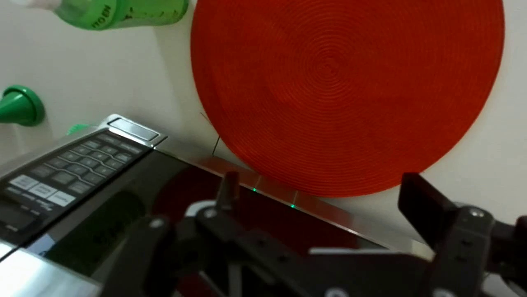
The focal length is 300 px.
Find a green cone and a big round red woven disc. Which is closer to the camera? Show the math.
Green cone: pixel (21, 103), depth ≈ 48.1 cm
Big round red woven disc: pixel (344, 83), depth ≈ 38.5 cm
Depths: 38.5 < 48.1
Closer to the camera: big round red woven disc
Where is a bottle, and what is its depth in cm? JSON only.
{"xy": [92, 15], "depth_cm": 25.1}
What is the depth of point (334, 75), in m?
0.384
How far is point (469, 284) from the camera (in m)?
0.073
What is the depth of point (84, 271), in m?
0.231
